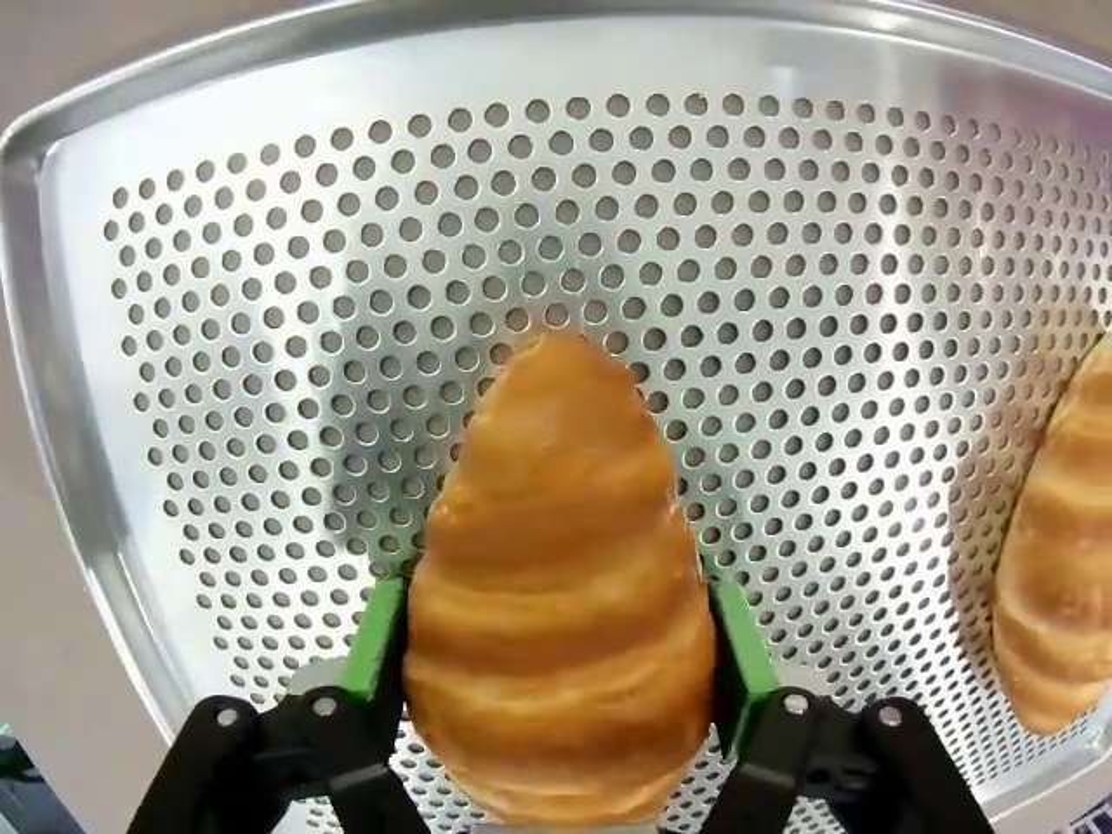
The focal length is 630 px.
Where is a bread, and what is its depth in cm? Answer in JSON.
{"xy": [562, 650], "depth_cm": 10.2}
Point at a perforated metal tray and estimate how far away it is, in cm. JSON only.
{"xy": [827, 216], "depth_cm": 12.5}
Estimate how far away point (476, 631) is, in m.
0.104
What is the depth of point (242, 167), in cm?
11.5
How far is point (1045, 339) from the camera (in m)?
0.138
